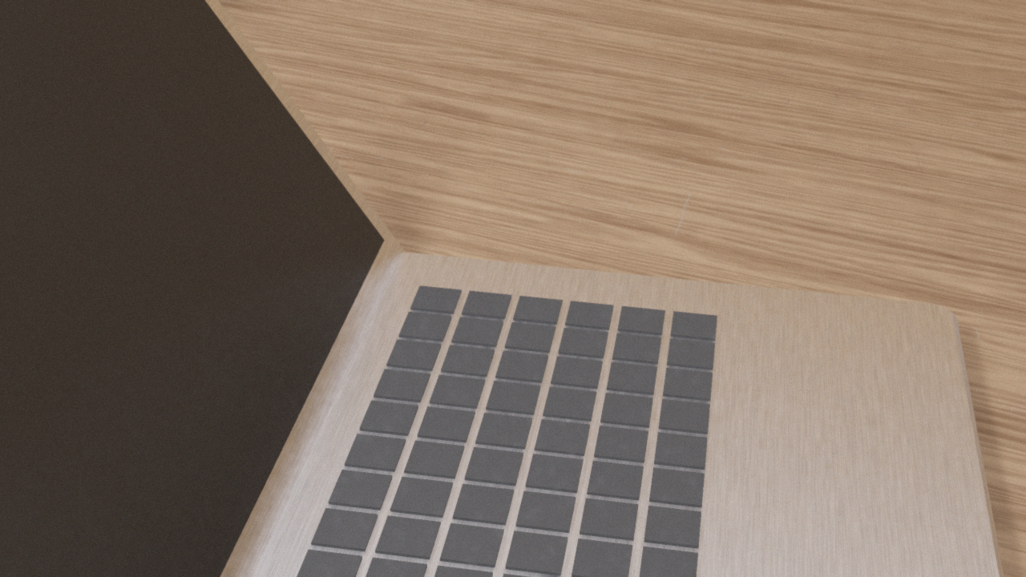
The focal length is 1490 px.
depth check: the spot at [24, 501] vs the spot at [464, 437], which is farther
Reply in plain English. The spot at [464, 437] is further away.
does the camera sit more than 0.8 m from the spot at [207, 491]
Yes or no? no
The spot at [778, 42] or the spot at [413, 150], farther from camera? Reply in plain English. I'd go with the spot at [778, 42].
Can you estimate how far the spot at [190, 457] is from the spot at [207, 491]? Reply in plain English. Close to 0.011 m.
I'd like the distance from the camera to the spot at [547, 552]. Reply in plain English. 0.431 m from the camera.
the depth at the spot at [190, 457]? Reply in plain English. That's 0.419 m.
